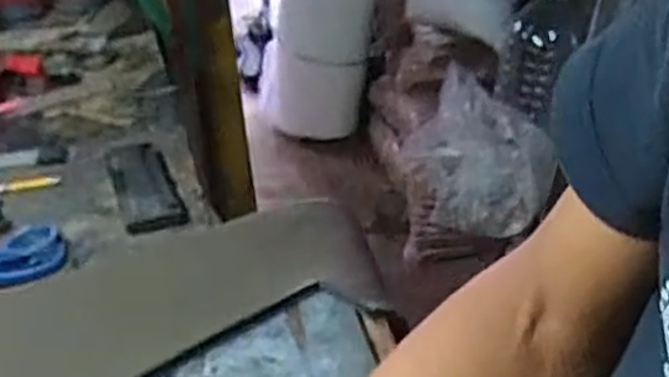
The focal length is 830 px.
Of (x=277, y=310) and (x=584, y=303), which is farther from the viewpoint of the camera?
(x=277, y=310)

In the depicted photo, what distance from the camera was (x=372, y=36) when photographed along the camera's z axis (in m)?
2.253

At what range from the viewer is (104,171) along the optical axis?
0.911 metres

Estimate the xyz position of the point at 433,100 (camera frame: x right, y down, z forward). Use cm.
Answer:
(27.3, -24.0, 226.5)

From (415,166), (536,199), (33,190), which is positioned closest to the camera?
(33,190)

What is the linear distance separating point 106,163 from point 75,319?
0.198 meters

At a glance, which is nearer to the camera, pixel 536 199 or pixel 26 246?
pixel 26 246

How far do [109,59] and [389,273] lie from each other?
1.110 metres

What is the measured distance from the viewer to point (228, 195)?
6.095 ft

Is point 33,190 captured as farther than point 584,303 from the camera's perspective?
Yes

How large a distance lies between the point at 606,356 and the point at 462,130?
1.623m

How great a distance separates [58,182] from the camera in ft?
2.976

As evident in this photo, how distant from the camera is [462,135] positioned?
1972mm

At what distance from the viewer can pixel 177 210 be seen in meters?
0.837

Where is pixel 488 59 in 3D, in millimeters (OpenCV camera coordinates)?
(413, -345, 2198)

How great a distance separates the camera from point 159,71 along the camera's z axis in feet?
3.639

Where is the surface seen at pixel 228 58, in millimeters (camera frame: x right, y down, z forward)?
(-208, -261, 1728)

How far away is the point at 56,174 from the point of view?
91.9 cm

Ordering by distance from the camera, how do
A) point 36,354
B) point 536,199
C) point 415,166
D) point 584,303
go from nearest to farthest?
point 584,303 → point 36,354 → point 536,199 → point 415,166

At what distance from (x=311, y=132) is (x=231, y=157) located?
3.117 feet

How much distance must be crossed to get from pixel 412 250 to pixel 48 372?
1307 millimetres

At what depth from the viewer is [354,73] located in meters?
2.338

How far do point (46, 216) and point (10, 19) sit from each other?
0.547 meters
